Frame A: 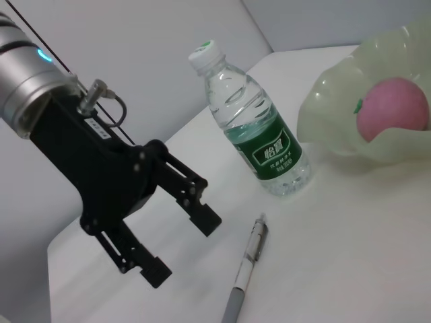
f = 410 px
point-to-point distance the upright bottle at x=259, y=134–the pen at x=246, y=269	0.130 meters
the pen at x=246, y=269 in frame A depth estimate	0.383 meters
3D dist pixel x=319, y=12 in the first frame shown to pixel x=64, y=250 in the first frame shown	0.578 meters
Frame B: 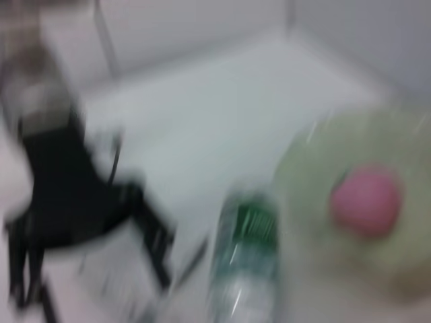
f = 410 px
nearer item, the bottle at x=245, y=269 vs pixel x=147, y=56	The bottle at x=245, y=269
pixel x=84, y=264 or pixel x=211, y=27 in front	Pixel x=84, y=264
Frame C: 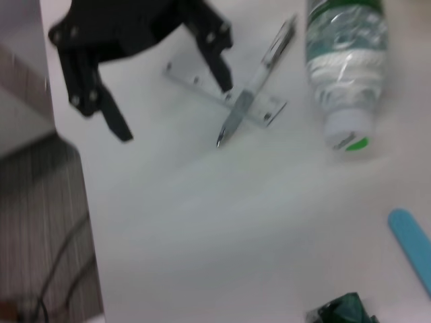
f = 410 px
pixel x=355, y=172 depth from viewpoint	0.292 meters
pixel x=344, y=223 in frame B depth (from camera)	0.383 meters
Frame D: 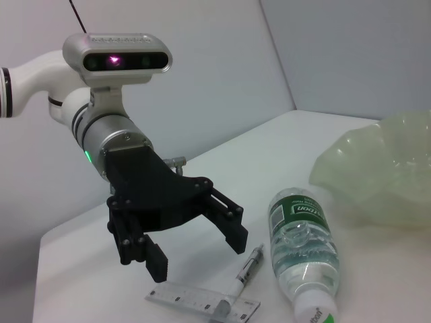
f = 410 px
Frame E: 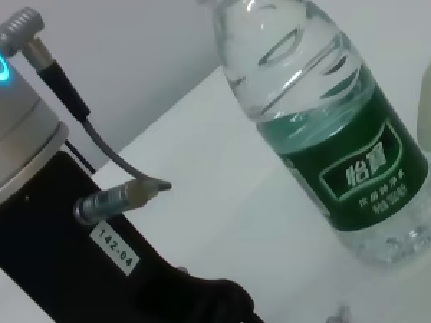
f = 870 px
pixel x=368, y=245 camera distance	0.420 meters
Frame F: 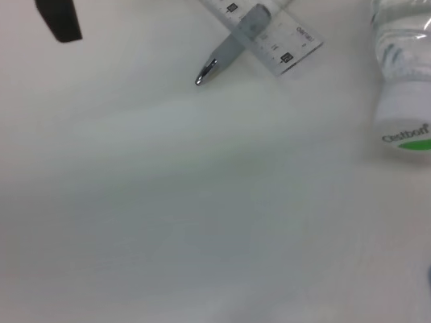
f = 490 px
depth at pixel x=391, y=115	0.199 meters
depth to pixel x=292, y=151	0.244 meters
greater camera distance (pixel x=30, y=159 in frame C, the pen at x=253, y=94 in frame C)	Pixel x=30, y=159 in frame C
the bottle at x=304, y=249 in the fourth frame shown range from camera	0.356 meters
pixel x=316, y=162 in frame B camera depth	0.460 meters
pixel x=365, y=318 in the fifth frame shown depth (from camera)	0.408 meters
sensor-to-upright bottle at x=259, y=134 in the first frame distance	0.404 meters
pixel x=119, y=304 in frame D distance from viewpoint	0.474 meters
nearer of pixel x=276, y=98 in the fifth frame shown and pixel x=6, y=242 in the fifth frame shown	Pixel x=6, y=242 in the fifth frame shown
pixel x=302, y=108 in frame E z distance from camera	0.386 meters
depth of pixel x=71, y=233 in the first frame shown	0.743 meters
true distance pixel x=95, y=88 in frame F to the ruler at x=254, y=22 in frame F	0.098 meters
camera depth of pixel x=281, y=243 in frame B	0.424 meters
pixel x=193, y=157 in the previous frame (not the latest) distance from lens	0.701 meters
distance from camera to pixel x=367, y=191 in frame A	0.376 meters
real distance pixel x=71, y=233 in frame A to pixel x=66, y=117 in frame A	0.492 meters
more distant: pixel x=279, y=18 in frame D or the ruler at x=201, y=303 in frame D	Pixel x=279, y=18 in frame D
